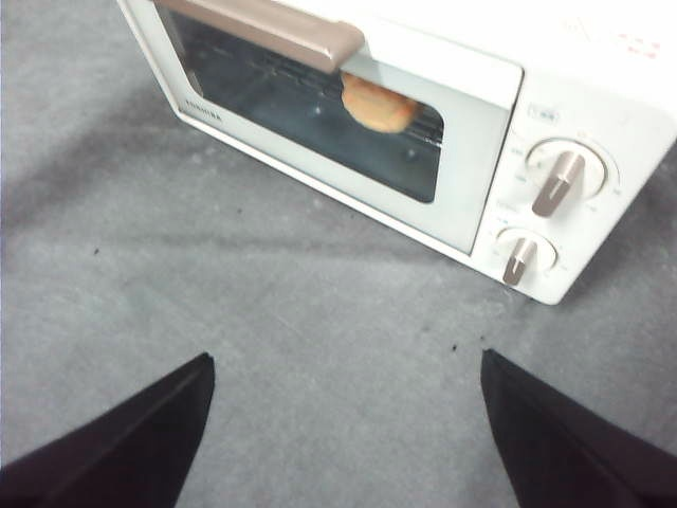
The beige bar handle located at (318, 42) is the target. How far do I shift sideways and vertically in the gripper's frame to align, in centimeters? left by 1.4, then up by 8.3
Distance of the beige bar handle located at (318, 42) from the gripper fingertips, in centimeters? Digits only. 16.7
